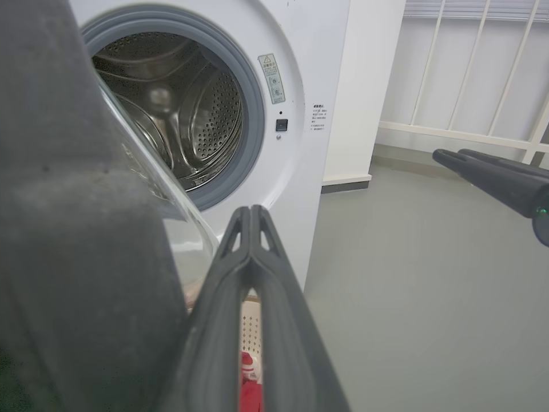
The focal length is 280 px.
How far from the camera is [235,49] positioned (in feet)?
1.40

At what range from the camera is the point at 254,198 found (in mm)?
569

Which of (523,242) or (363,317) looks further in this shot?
(523,242)

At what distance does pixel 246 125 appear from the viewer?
1.662 ft

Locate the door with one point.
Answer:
[190,242]

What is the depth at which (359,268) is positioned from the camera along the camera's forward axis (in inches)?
35.84

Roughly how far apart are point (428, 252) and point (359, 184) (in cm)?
50.8

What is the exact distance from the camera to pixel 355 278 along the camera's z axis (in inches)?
34.14

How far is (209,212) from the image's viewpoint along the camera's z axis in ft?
1.80

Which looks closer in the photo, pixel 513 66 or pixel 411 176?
pixel 513 66

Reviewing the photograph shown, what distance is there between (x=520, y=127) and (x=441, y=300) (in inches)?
39.73

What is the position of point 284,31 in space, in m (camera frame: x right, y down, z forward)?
(0.015, -0.272, 0.430)

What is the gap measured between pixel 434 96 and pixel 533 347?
1179 mm

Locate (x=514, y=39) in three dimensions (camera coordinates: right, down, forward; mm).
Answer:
(988, -686, 1149)

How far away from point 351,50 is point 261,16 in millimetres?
789

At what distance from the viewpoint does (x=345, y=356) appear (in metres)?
0.65

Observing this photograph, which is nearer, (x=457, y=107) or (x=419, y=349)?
(x=419, y=349)

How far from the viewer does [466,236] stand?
1.11m
